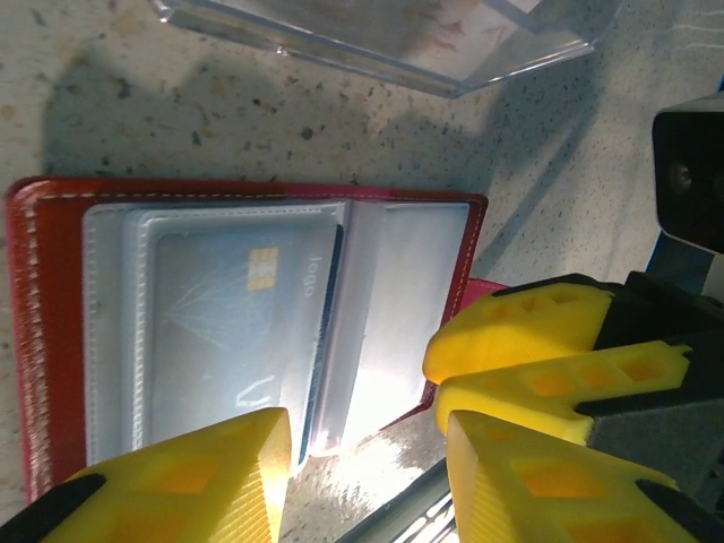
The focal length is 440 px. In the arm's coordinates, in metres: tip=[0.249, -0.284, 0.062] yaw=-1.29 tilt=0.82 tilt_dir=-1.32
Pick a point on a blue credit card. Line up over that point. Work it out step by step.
Blue credit card: pixel (232, 328)
Going straight down, the gripper lands at: (263, 353)
Offset right in the image ≈ -0.007 m
Offset up in the image ≈ 0.012 m
Image right, in the arm's axes = (cos(yaw), sin(yaw)) = (cos(-1.29), sin(-1.29)) = (0.277, -0.961)
Image up, in the arm's axes = (-sin(yaw), cos(yaw)) = (0.961, 0.277)
Move = offset right × image right + offset up × image up = -0.007 × (0.277, -0.961) + 0.012 × (0.961, 0.277) = (0.010, 0.010) m
Target = tip + move = (0.249, -0.284) + (0.010, 0.010) = (0.259, -0.274) m
Distance to move = √(0.010² + 0.010²) = 0.014 m
Lined up already (within 0.02 m)? 0.014 < 0.02, so yes
